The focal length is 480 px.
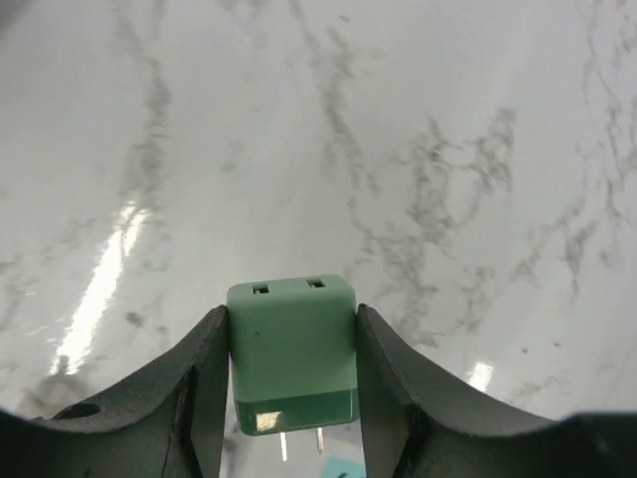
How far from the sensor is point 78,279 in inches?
9.72

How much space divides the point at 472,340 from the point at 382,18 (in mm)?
194

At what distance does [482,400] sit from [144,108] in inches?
8.93

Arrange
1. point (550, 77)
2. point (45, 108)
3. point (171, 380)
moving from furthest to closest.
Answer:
point (550, 77), point (45, 108), point (171, 380)

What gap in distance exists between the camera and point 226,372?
0.134 meters

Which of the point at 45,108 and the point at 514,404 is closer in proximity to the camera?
the point at 45,108

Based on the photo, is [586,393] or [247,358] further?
[586,393]

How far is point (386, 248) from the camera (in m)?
0.279

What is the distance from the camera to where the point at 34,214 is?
24.1 centimetres

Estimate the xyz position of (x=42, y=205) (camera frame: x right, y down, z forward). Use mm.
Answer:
(-143, -17, 241)

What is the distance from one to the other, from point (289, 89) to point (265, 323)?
0.517 feet

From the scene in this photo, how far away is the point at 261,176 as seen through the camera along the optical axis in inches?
10.35

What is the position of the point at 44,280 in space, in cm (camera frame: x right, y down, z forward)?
(-14.4, 2.2, 24.4)

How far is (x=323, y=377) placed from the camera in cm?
14.8

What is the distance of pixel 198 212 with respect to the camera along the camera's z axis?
0.257 m

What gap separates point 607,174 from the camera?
0.305 metres

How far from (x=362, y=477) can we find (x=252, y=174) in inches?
6.87

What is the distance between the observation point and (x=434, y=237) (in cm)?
28.5

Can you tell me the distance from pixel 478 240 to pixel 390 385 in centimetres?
21.5

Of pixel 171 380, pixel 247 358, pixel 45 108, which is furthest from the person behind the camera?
pixel 45 108

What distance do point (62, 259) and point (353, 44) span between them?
19.5 cm

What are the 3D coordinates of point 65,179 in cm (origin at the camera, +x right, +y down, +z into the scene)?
(-13.1, -3.1, 24.3)

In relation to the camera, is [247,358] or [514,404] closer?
[247,358]
